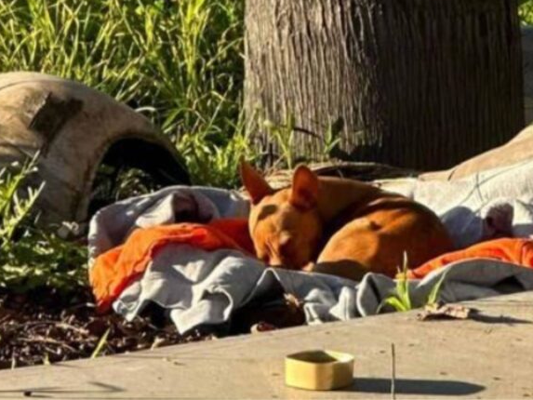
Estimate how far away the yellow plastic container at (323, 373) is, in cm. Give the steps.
Endpoints: (284, 370), (353, 370)
True size ≈ 15.2 cm
Size in pixels = 353 - 284 = 69 px
Focal length ≈ 3670 px
Distance = focal length × true size / size in pixels = 3670 × 15.2 / 69 = 808.5 cm
